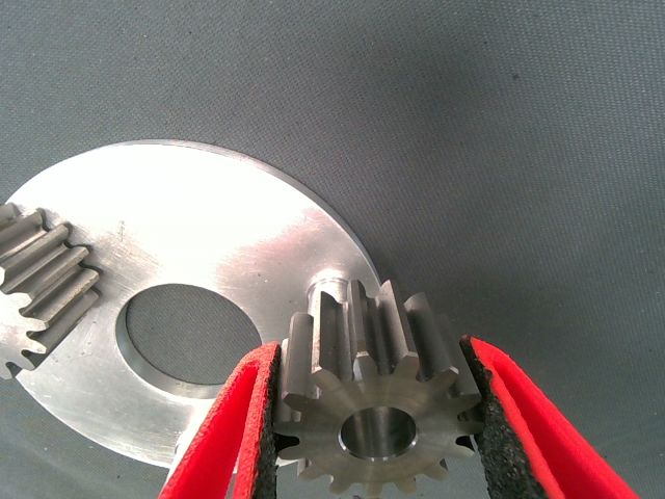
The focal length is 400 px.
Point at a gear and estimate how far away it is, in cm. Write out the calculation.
Position in the image: (379, 394)
Opposite edges: (281, 389), (477, 389)
Apparent size = 477 - 281 = 196 px
Real size ≈ 3.7 cm
Distance from the camera = focal length * real size / apparent size = 400 * 3.7 / 196 = 7.6 cm
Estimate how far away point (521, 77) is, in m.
0.10
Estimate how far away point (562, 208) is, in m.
0.12
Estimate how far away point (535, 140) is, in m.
0.11
